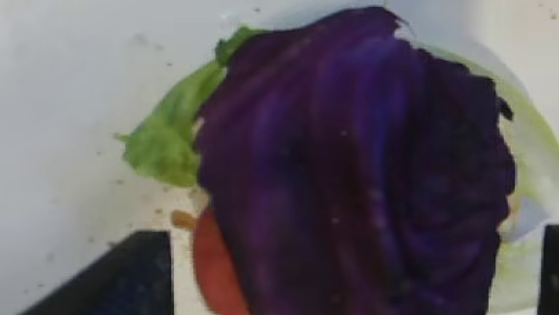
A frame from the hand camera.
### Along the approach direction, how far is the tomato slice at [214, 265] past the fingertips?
4.7 cm

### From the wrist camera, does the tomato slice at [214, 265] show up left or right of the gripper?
left

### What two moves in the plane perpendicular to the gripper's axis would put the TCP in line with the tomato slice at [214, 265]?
left by 3.6 cm and down by 2.8 cm

